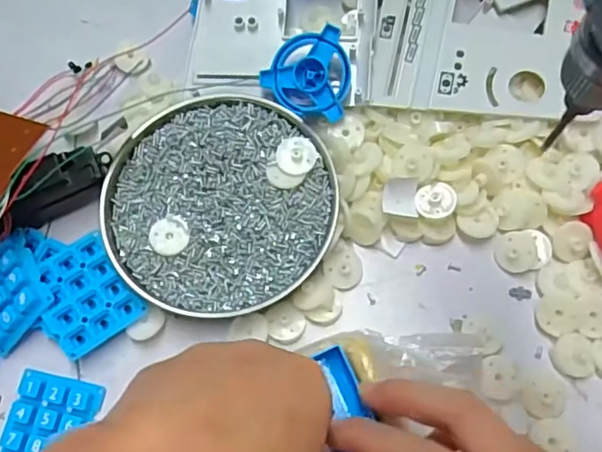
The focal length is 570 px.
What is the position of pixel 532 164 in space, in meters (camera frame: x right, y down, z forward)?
(0.137, -0.036, 0.338)

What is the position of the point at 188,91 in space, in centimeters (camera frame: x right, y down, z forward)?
(-7.1, -8.5, 36.4)

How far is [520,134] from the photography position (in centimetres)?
34.3

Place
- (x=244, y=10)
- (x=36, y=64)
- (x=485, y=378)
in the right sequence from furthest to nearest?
(x=36, y=64), (x=244, y=10), (x=485, y=378)

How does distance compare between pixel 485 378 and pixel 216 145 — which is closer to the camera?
pixel 485 378

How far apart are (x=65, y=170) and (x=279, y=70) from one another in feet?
0.458

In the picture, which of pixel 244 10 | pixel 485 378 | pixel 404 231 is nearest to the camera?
pixel 485 378

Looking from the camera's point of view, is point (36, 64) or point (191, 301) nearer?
point (191, 301)

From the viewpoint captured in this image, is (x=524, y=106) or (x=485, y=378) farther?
(x=524, y=106)

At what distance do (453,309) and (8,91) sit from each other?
1.118ft

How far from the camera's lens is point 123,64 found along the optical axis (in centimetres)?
38.7

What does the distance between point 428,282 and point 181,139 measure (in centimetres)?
17.2

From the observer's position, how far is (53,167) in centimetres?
33.2

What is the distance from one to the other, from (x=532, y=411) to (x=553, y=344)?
1.54 inches

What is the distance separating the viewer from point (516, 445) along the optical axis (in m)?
0.217

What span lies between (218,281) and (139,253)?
0.049 m

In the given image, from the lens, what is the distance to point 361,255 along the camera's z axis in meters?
0.341

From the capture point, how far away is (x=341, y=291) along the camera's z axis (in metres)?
0.334

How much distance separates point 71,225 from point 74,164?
4.9 centimetres

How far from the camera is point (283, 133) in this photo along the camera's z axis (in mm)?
347

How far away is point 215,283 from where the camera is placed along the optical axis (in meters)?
0.333

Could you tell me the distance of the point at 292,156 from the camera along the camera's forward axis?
0.334m

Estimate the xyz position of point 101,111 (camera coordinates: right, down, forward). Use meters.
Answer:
(-0.130, -0.075, 0.374)
